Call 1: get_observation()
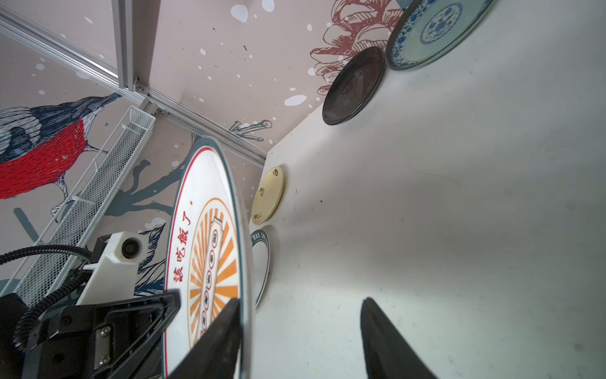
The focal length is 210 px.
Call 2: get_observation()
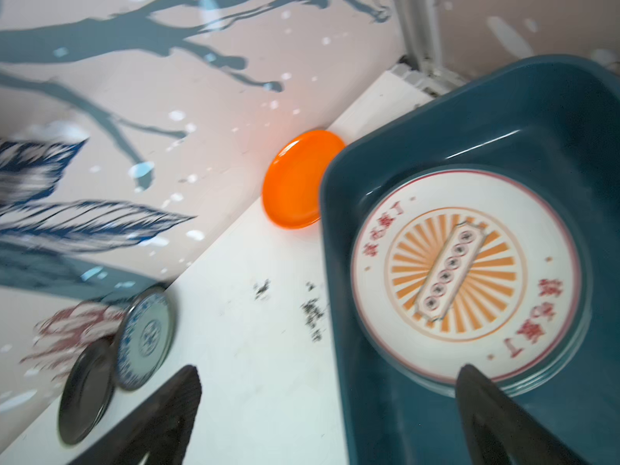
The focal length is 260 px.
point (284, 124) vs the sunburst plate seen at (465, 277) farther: Point (284, 124)
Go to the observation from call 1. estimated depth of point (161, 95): 60.6 cm
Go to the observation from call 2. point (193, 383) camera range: 9.5 cm
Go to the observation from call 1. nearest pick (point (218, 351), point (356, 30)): Point (218, 351)
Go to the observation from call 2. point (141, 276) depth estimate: 48.2 cm
